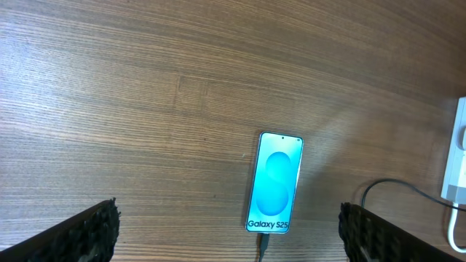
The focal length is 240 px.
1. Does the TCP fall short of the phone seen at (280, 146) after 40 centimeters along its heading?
No.
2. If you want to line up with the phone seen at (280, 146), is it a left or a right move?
Right.
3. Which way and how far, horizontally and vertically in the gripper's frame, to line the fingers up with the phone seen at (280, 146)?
6.9 centimeters to the right, 9.8 centimeters down.
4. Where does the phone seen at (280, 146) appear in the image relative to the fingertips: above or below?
Above.
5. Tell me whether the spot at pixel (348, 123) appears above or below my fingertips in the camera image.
Above.
